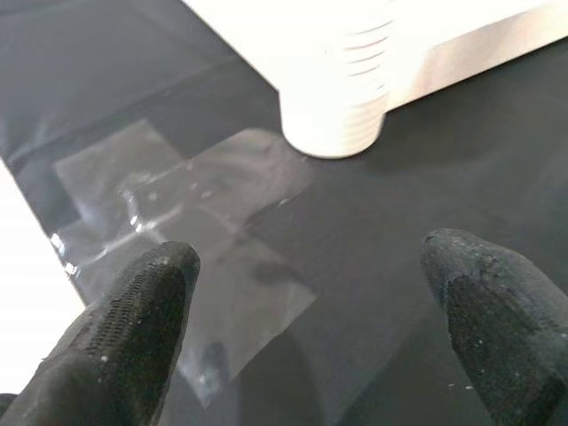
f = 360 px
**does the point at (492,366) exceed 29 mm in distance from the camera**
Yes

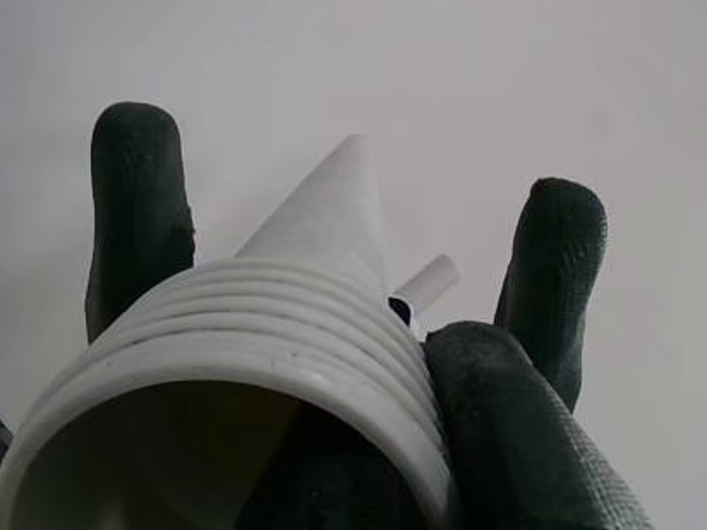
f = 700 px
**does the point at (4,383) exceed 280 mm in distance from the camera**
Yes

